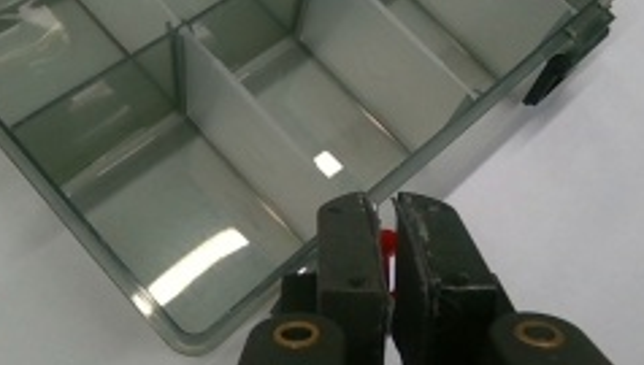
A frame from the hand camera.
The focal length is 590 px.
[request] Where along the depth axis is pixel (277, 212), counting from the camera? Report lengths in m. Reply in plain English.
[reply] Somewhere near 0.18 m.
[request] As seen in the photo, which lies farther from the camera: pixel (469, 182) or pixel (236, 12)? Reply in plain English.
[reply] I think pixel (469, 182).
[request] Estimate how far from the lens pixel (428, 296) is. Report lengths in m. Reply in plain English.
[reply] Maybe 0.08 m.
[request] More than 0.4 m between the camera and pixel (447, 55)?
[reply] no
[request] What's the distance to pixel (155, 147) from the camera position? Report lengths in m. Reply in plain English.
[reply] About 0.18 m.
